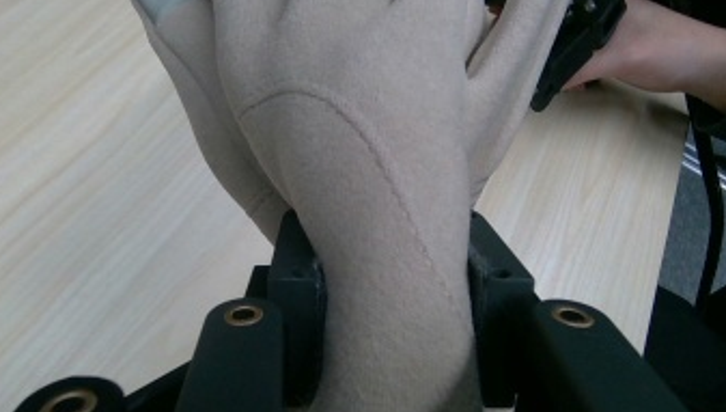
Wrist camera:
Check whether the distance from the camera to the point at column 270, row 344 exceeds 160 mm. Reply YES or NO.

NO

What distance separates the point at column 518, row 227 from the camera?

Roughly 330 mm.

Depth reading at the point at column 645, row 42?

336 mm, roughly.

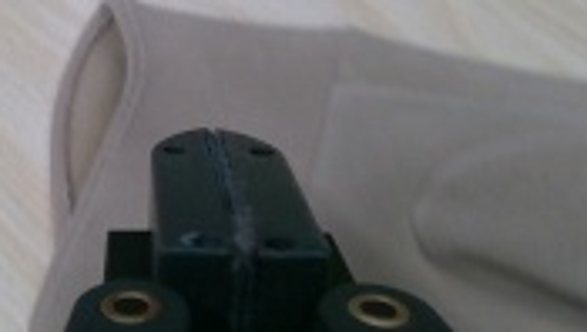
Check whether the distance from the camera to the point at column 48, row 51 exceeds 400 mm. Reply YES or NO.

NO

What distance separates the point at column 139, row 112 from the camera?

Roughly 163 mm.

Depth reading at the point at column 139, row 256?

89 mm, roughly.

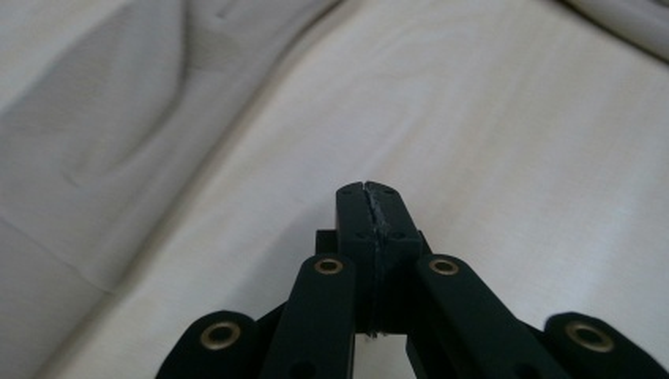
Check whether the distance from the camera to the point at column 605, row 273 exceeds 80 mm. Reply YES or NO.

YES

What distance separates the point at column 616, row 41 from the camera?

Roughly 164 mm.

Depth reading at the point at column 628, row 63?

159 mm, roughly.

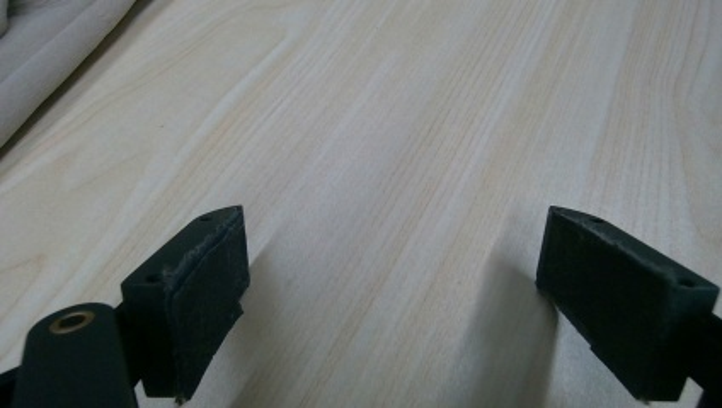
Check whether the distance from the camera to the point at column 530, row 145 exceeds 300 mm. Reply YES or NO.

NO

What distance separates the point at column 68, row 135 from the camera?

Roughly 127 mm.

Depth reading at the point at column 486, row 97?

136 mm, roughly.

